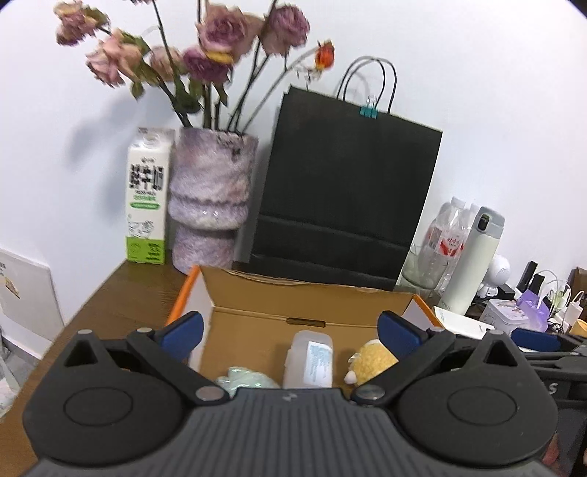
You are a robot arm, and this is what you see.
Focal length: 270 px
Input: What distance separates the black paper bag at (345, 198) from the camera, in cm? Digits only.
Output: 40.7
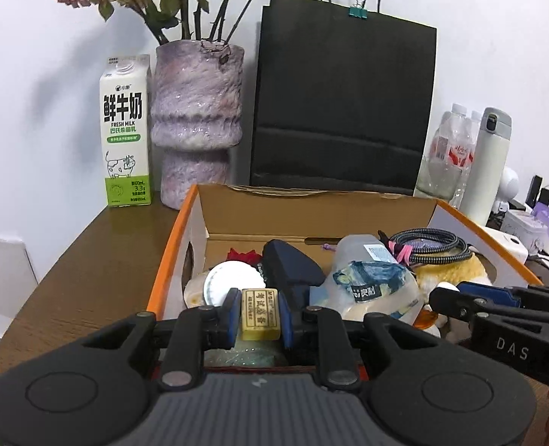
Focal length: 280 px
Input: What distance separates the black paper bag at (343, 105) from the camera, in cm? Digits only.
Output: 35.7
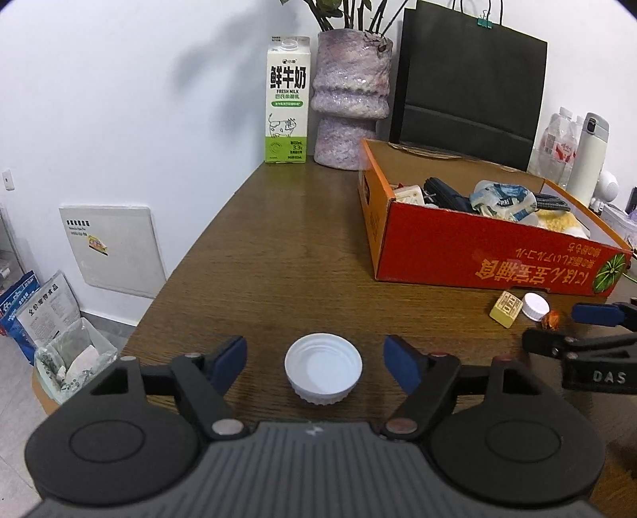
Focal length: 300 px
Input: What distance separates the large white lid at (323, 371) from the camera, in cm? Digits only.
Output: 14.8
